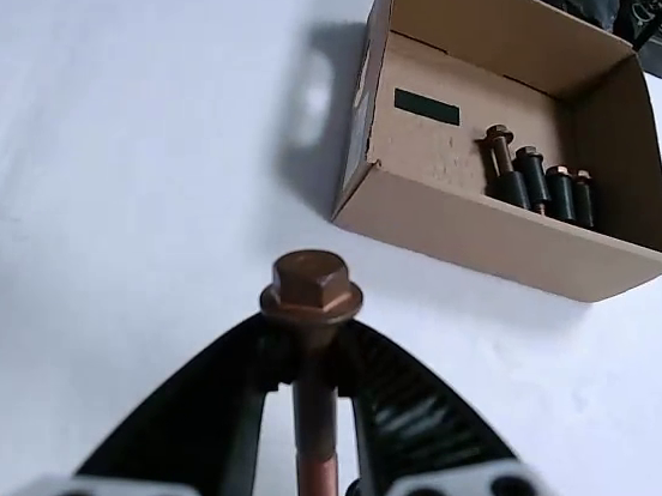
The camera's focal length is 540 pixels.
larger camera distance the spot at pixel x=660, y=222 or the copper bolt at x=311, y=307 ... spot at pixel x=660, y=222
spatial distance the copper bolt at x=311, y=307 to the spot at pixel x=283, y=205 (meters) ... 0.196
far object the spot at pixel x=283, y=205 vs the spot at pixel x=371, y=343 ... spot at pixel x=283, y=205
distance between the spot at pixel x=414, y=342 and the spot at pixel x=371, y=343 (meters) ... 0.186
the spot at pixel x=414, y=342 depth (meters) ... 0.298
